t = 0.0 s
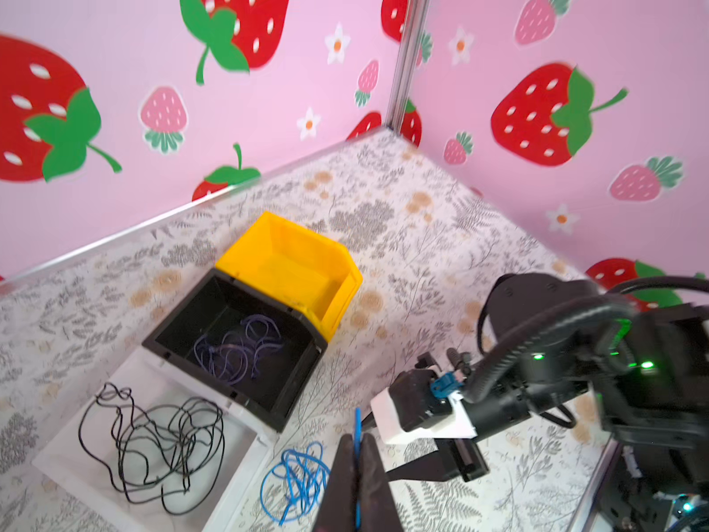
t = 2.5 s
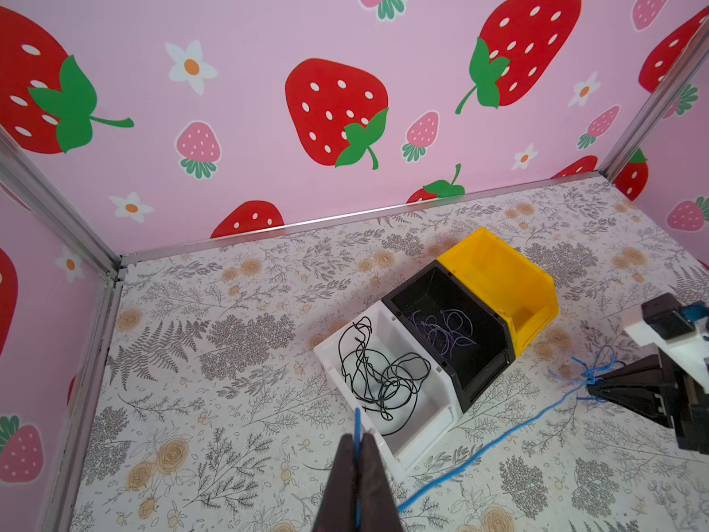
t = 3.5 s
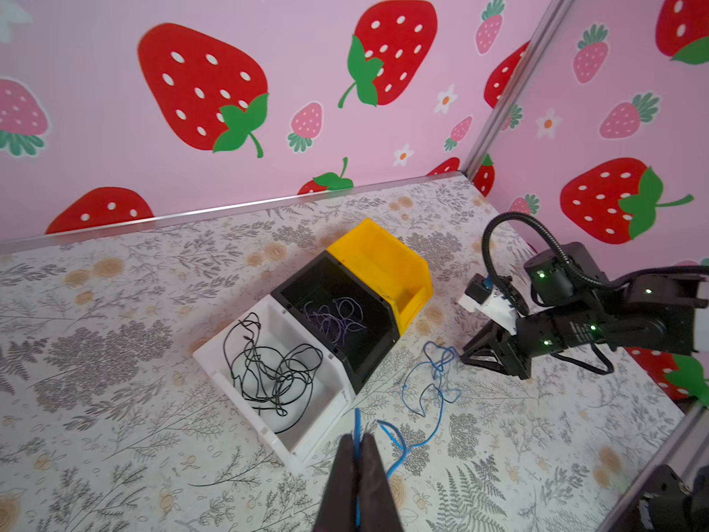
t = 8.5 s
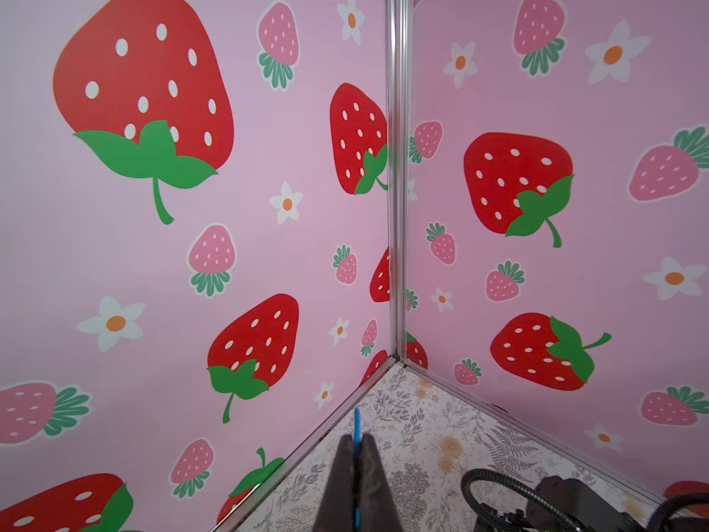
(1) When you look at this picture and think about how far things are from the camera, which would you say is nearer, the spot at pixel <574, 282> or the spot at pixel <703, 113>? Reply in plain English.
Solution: The spot at pixel <703, 113> is nearer.
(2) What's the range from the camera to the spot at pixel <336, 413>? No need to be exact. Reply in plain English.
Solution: Maybe 72cm.
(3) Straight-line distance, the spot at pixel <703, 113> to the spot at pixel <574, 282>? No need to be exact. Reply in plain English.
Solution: Straight line: 25cm.
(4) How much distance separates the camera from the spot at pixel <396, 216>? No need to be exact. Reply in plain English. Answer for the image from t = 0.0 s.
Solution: Roughly 62cm.
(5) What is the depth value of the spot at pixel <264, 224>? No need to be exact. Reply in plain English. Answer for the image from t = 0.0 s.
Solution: 47cm or so.
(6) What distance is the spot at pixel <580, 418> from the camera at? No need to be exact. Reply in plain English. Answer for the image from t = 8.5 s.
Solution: The camera is 59cm from the spot at pixel <580, 418>.
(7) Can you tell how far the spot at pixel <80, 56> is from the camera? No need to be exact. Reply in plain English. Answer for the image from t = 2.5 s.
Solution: 39cm or so.
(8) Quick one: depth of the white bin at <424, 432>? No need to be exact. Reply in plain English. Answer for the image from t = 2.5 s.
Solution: The depth is 37cm.
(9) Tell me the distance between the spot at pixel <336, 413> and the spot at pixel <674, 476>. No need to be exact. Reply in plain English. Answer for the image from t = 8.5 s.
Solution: roughly 65cm
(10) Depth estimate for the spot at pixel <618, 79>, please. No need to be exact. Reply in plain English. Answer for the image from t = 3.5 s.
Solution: 60cm or so.
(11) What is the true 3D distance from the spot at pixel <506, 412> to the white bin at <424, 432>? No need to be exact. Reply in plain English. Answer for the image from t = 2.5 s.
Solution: Roughly 14cm.
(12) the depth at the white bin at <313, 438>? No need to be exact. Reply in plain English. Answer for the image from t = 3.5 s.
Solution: Roughly 37cm.
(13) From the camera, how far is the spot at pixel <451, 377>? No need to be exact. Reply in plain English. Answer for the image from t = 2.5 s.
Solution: Approximately 38cm.
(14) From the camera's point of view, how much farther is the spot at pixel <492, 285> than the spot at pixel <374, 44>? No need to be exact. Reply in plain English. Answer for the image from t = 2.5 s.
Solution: The spot at pixel <492, 285> is 8cm farther back.
